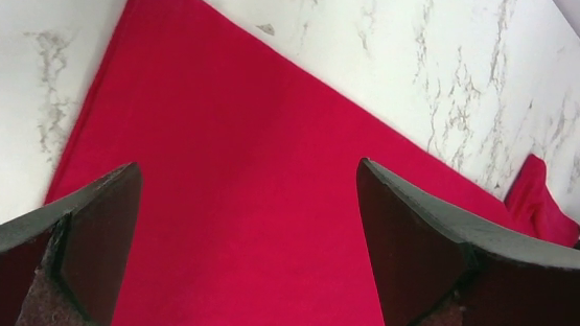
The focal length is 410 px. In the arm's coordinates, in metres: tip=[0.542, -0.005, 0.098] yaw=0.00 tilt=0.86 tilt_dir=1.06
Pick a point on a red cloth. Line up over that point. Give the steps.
Red cloth: pixel (249, 274)
Going straight down, the gripper lands at: (175, 137)
Error right in the image: about 0.047 m
Error up in the image: about -0.093 m
Image right, in the arm's axes = (cos(yaw), sin(yaw)) = (cos(0.00), sin(0.00)) = (1.000, 0.000)
Image up, in the arm's axes = (-sin(yaw), cos(yaw)) = (0.000, 1.000)
Move = error right * image right + error up * image up = 0.047 * (1.000, 0.000) + (-0.093) * (0.000, 1.000) = (0.047, -0.093) m
New position = tip + move = (0.542, -0.005) + (0.047, -0.093) = (0.589, -0.098) m
Distance to move = sqrt(0.047^2 + (-0.093)^2) = 0.104 m
Lined up before moving (within 0.02 m)? 0.104 >= 0.02, so no
